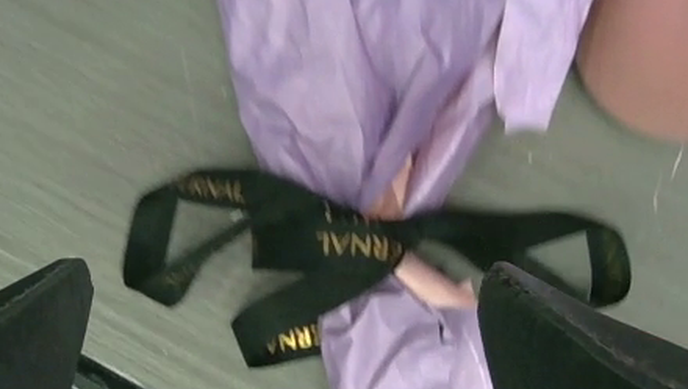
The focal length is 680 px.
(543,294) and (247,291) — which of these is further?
(247,291)

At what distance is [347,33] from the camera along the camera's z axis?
34.9 cm

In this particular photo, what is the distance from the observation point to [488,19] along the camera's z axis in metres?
0.336

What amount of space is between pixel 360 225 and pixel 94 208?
16.1 cm

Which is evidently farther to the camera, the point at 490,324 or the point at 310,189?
the point at 310,189

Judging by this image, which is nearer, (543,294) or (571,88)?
(543,294)

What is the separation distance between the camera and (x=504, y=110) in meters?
0.346

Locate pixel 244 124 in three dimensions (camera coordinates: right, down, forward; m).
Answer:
(-0.055, -0.039, 0.372)

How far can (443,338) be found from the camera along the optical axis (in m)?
0.346

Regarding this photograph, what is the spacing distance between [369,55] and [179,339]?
19.5 cm

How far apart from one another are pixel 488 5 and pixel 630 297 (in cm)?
19.4

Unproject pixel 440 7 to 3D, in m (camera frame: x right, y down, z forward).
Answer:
(0.049, -0.097, 0.353)

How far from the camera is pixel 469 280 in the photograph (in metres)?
0.367

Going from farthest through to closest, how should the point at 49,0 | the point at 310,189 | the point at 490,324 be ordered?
the point at 49,0 > the point at 310,189 > the point at 490,324

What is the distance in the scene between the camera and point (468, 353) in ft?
1.143

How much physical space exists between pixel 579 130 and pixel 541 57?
0.266ft

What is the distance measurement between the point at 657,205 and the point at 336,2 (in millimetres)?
221

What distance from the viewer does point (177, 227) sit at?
0.385 metres

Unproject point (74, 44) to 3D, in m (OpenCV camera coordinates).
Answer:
(-0.157, -0.087, 0.382)

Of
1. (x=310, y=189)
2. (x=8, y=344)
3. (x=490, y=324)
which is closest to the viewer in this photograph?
(x=8, y=344)

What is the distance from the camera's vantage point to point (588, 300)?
0.394 meters

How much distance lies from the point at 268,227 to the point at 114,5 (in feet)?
0.528

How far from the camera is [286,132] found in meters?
0.359
